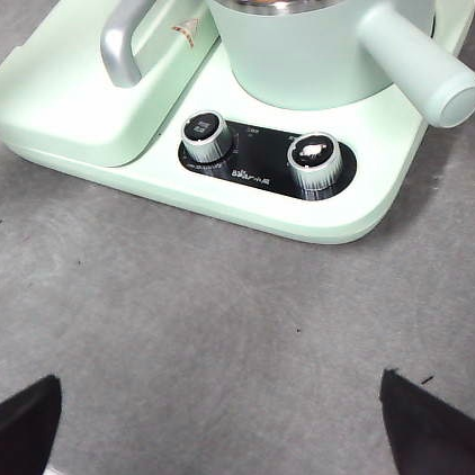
[request] What's the knob at (207, 140)'s width?
[reply] 3.4 centimetres, roughly.
